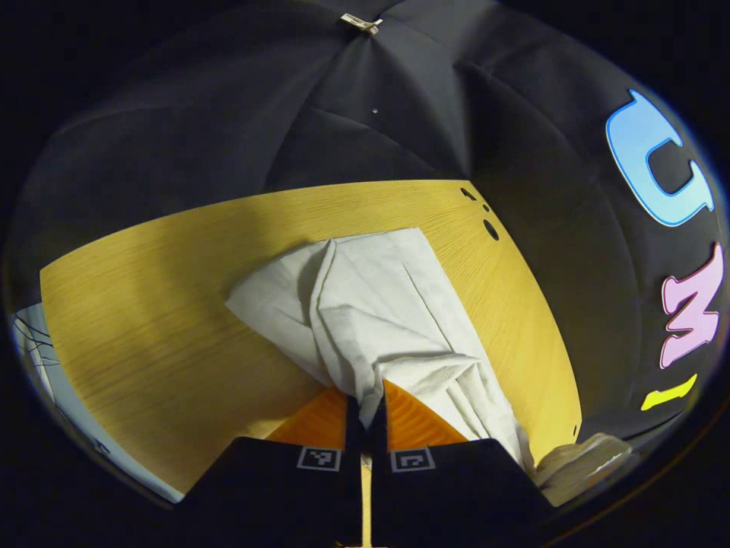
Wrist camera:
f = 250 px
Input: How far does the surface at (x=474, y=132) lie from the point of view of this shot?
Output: 18.2 in
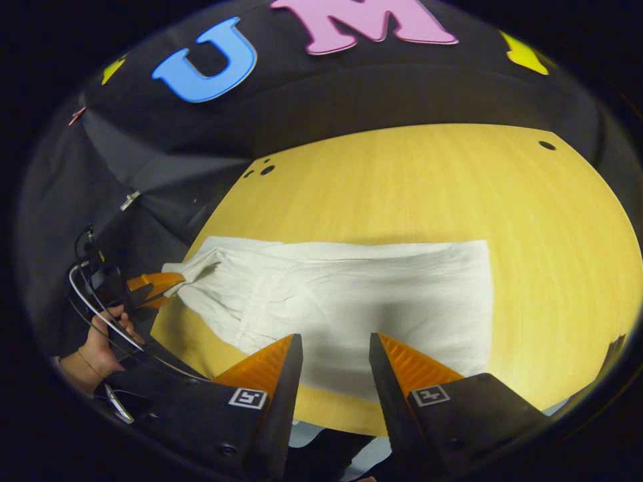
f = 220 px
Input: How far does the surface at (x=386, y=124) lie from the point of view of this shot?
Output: 20.3 in
